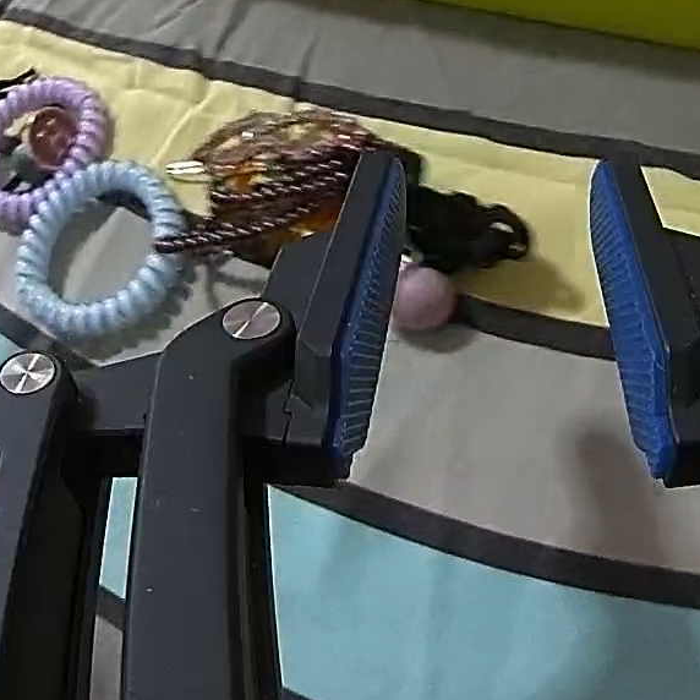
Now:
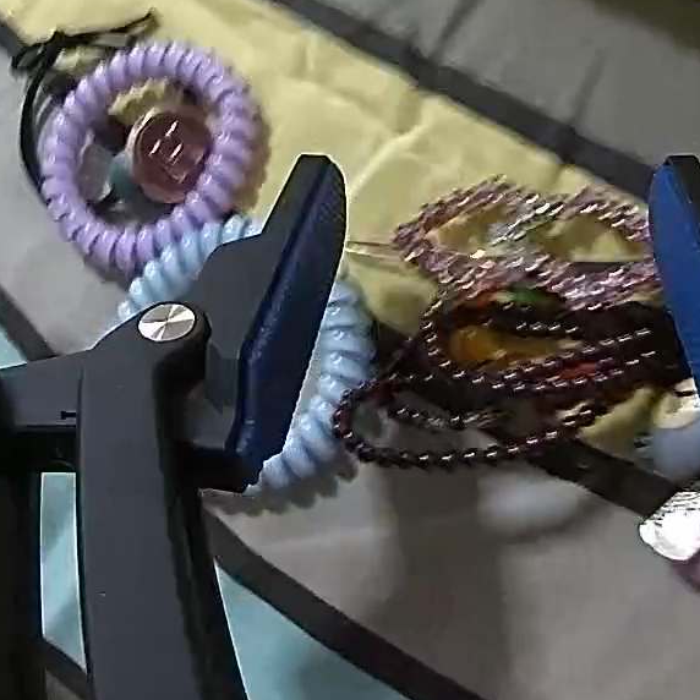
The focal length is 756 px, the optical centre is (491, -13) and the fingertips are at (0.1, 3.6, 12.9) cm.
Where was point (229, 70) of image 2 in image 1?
[85, 87]
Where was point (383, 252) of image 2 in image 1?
[189, 172]
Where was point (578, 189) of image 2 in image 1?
[306, 111]
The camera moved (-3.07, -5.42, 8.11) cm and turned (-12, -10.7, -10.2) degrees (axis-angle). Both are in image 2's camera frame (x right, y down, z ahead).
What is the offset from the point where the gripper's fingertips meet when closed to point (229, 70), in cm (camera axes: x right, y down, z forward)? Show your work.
Match in image 1: (85, 87)
Lens distortion: noticeable, but triangulation still works here
With the camera's turn undone = (85, 87) rotated by (12, 10.7, 10.2) degrees = (254, -129)
Disparity in y = -129 − 70 = -199 px
Pixels from centre = -129 − (-13) = -116 px
Depth = (focal length × move down − pixels from centre × move ahead) ÷ disparity = (756 × (-5.42) − (-116) × 8.11) ÷ (-199) = (-4097.52 − (-940.76)) ÷ (-199) = -3156.76 ÷ (-199) = 15.9 cm
Right of the camera ≈ -5.8 cm
Down from the camera ≈ 1.8 cm
Offset = (right, down, depth) − fingertips = (-5.8, 1.8, 15.9) − (0.1, 3.6, 12.9) = (-5.9, -1.8, 3.0) cm
Between the fingers? no
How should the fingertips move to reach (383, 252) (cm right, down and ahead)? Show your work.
Match in image 1: (189, 172)
Lens distortion: noticeable, but triangulation still works here
With the camera's turn undone = (189, 172) rotated by (12, 10.7, 10.2) degrees = (335, -35)
Disparity in y = -35 − 252 = -287 px
Pixels from centre = -35 − (-13) = -22 px
Depth = (focal length × move down − pixels from centre × move ahead) ÷ disparity = (756 × (-5.42) − (-22) × 8.11) ÷ (-287) = (-4097.52 − (-178.42)) ÷ (-287) = -3919.1 ÷ (-287) = 13.7 cm
Right of the camera ≈ -2.1 cm
Down from the camera ≈ 5.1 cm
Offset = (right, down, depth) − fingertips = (-2.1, 5.1, 13.7) − (0.1, 3.6, 12.9) = (-2.2, 1.5, 0.8) cm
Between the fingers? maybe
